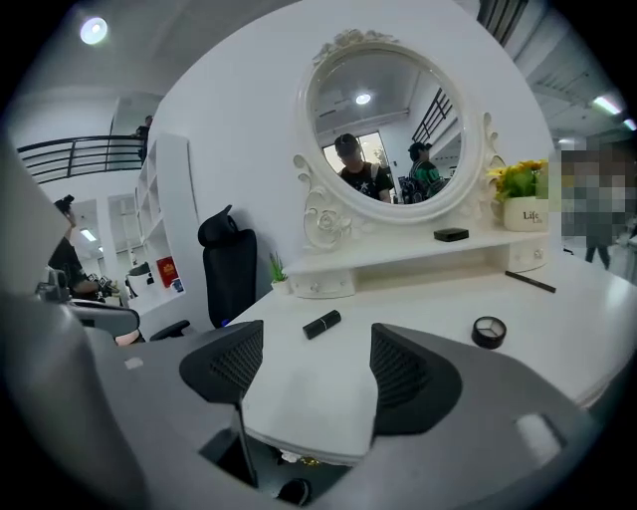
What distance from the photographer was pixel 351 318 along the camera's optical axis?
27.4 cm

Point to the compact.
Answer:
[488,332]

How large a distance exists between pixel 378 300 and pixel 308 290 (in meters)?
0.176

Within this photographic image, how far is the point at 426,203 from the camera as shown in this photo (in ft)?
1.064

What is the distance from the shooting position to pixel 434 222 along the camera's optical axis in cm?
33.3

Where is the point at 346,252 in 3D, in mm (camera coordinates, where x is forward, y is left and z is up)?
(423, -87, -2)

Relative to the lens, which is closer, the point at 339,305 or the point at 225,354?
the point at 225,354

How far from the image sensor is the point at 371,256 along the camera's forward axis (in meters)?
0.330

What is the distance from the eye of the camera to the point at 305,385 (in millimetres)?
157

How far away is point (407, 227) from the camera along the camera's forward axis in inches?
14.37

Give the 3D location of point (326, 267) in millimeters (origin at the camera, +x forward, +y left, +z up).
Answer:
(340, -25, -36)

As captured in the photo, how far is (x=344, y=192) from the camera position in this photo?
0.394 meters

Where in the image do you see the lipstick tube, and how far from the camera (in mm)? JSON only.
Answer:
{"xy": [320, 324], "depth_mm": 254}

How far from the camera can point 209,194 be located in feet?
2.584

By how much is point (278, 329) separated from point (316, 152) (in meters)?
0.470

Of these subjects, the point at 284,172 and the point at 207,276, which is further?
the point at 207,276

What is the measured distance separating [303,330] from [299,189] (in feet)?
1.582

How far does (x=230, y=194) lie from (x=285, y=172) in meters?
0.367

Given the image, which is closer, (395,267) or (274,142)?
(395,267)
